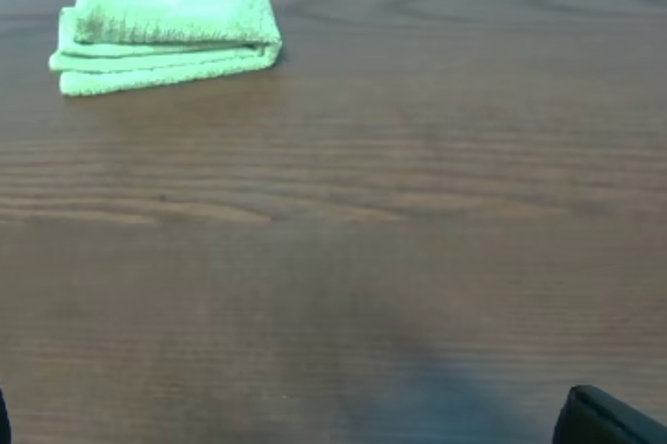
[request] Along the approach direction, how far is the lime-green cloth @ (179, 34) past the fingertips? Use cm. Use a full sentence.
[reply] Measured along the approach axis, the fingertips are short of the lime-green cloth @ (179, 34) by 35.6 cm.
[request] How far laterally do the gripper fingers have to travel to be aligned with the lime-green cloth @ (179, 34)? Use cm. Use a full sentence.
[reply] Compared with the fingertips, the lime-green cloth @ (179, 34) sits off to the side by 6.7 cm to the left.
